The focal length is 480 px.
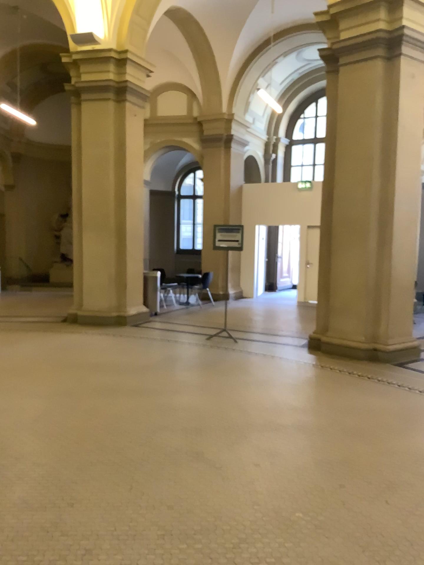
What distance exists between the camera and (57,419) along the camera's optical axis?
4.02 metres

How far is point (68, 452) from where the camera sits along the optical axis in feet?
11.3

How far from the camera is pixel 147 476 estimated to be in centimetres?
312

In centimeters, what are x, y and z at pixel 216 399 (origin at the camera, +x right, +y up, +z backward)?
(5, -119, -460)

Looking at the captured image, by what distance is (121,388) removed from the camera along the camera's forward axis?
190 inches

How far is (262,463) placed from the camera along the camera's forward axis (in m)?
3.34

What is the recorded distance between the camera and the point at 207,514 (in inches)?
107

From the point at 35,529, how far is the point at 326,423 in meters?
2.47

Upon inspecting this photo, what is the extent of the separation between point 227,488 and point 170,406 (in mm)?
1473

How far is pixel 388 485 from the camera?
121 inches

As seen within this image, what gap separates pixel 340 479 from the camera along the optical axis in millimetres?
3154

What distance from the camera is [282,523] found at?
2.65 meters

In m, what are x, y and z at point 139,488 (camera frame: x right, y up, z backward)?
(-0.45, -1.33, -2.98)

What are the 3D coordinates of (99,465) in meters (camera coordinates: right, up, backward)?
(-0.76, -1.30, -3.25)
